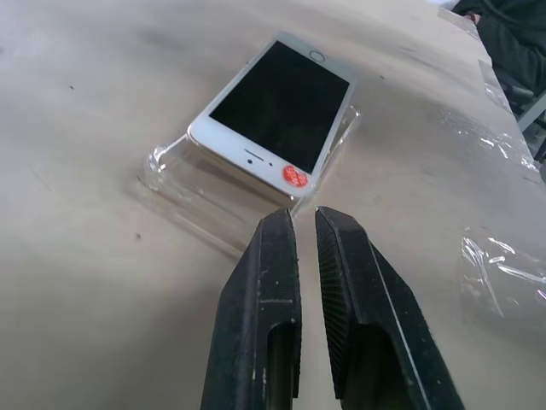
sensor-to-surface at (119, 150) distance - 12.8 centimeters
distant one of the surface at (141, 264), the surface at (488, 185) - the surface at (488, 185)
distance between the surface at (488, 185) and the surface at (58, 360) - 21.8 centimeters
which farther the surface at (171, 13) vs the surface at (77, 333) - the surface at (171, 13)
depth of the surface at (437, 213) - 16.3 centimeters
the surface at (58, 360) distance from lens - 7.8 centimeters
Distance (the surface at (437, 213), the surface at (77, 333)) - 15.4 centimeters
